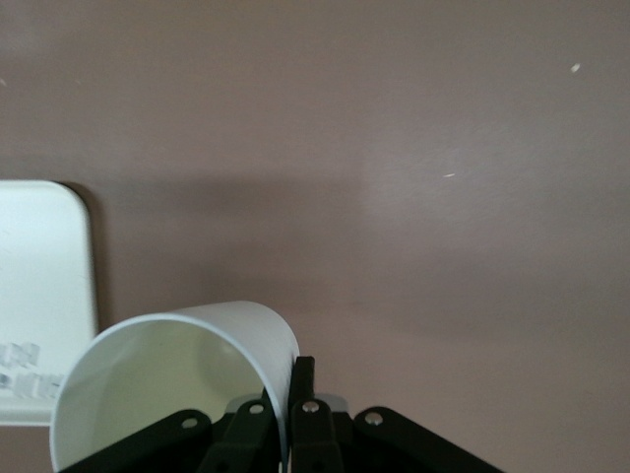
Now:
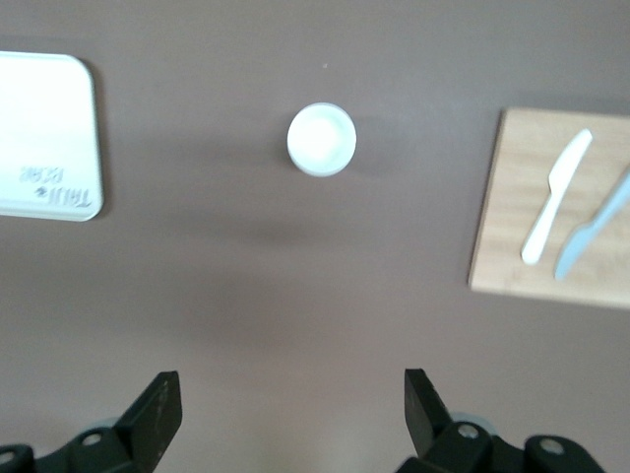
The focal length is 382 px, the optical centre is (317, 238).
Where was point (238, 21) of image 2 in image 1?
[314, 117]
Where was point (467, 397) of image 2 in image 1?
out of view
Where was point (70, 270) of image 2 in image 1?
out of view
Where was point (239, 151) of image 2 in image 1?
[318, 305]
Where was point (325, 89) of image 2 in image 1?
[450, 208]
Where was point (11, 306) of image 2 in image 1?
out of view
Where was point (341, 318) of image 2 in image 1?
out of view
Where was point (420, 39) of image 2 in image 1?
[593, 130]
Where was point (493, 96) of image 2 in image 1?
out of view
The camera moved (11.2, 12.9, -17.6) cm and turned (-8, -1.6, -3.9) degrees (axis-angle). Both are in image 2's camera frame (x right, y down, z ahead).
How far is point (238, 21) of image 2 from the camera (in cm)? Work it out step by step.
In image 1: (314, 117)
Lens distortion: small
Without the rotation = (314, 117) rotated by (8, 1.6, 3.9) degrees = (335, 56)
Shift in x = 335 - 238 = 97 px
Pixels from centre = 335 - 317 = 18 px
Depth = (focal length · move right - pixels from centre · move ahead) / shift = (382 · 11.2 - 18 · (-17.6)) / 97 = (4278.4 - (-316.8)) / 97 = 4595.2 / 97 = 47.4 cm
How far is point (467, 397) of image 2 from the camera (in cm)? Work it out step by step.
In image 1: out of view, so can't triangulate
Depth by eye ≈ 58.4 cm
